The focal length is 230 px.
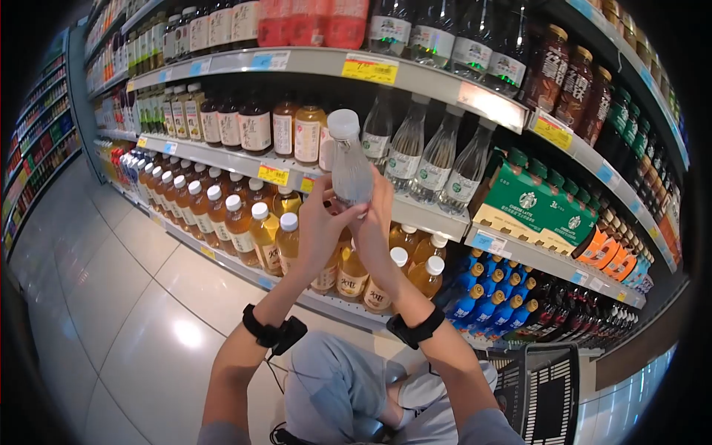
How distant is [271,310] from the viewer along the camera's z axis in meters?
0.271

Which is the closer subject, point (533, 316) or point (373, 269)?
point (373, 269)

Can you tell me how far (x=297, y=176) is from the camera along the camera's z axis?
1.563ft

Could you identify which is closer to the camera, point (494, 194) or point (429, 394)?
point (494, 194)

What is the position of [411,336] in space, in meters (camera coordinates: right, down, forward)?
(0.093, 0.173, 0.310)

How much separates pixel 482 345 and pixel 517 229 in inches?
16.78

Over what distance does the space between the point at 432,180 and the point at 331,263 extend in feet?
0.986

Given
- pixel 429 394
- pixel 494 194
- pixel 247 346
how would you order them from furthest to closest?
pixel 429 394, pixel 494 194, pixel 247 346

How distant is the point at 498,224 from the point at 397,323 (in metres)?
0.290

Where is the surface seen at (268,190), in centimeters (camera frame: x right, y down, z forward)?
(-22.4, -9.2, 59.6)

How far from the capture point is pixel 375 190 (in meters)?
0.312

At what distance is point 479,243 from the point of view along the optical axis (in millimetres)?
429

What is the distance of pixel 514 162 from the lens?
0.317m

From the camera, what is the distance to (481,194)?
41.0cm

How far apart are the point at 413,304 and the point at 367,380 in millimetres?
313

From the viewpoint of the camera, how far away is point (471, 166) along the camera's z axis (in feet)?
1.146

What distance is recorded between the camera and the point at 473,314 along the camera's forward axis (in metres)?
0.526

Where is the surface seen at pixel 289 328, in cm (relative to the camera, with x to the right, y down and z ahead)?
(-9.5, 16.3, 32.1)

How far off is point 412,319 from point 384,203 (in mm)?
174

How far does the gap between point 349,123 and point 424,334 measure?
0.942 feet

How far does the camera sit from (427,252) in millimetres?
549

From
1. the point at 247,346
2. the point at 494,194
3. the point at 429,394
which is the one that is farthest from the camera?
the point at 429,394
